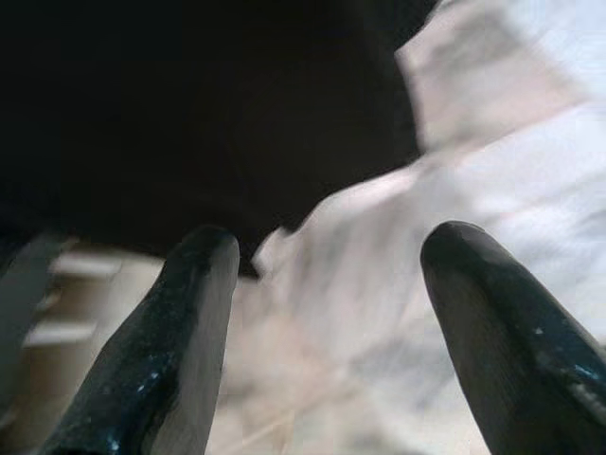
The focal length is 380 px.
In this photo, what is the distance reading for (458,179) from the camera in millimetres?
608

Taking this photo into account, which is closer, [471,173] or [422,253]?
[422,253]

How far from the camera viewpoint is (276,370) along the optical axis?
742 mm

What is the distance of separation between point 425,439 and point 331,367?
0.606ft

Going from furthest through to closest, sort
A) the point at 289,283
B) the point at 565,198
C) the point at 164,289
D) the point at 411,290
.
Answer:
the point at 289,283, the point at 411,290, the point at 565,198, the point at 164,289

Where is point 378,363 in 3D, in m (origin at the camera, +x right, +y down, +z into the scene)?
(0.119, 0.214, 0.624)

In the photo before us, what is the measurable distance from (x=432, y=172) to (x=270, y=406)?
52.9 cm

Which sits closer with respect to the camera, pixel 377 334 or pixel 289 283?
pixel 377 334

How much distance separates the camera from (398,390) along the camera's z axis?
600mm

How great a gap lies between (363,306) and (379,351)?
0.078 metres

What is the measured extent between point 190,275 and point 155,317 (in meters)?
0.012

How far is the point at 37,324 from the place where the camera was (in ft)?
2.695

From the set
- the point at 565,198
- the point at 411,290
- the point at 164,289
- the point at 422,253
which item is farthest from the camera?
the point at 411,290

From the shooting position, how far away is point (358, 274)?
2.218ft

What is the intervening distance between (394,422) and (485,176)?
410mm

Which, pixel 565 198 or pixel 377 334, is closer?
pixel 565 198

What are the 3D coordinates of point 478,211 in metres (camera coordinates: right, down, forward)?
(0.268, -0.034, 0.586)

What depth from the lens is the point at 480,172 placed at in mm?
593

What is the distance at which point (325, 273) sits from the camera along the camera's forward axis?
0.713 m

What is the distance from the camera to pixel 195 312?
0.064 metres

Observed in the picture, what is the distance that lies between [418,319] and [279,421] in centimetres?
33.4

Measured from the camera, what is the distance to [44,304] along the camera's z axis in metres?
0.822

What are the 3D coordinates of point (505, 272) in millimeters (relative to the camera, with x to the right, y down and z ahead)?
(38, 7, 72)
